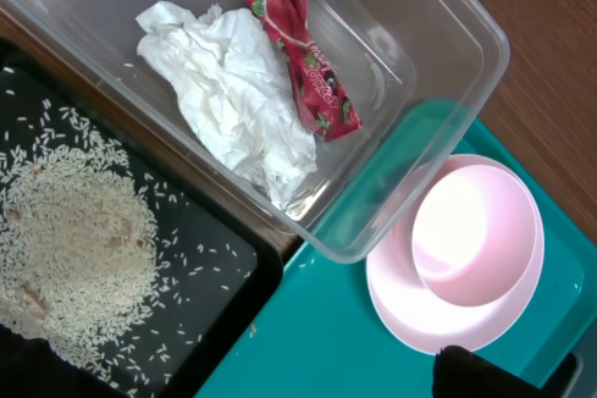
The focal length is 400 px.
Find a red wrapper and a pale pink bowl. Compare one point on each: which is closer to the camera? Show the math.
Red wrapper: pixel (331, 120), depth ≈ 28.8 cm
Pale pink bowl: pixel (474, 221), depth ≈ 37.5 cm
Depths: 28.8 < 37.5
Closer: red wrapper
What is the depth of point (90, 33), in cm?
29.7
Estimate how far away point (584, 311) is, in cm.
41.3
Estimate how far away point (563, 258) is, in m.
0.411
